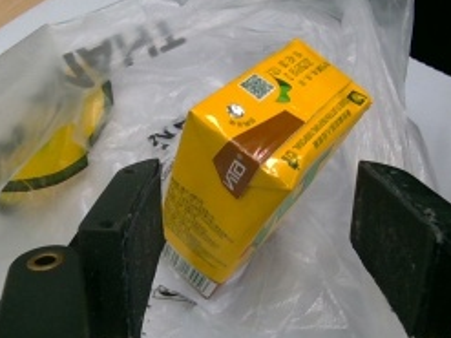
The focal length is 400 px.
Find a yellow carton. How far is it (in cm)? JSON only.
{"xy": [265, 128], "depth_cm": 12.4}
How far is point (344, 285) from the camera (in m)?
0.22
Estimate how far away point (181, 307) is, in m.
0.19
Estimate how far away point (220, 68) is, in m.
0.28
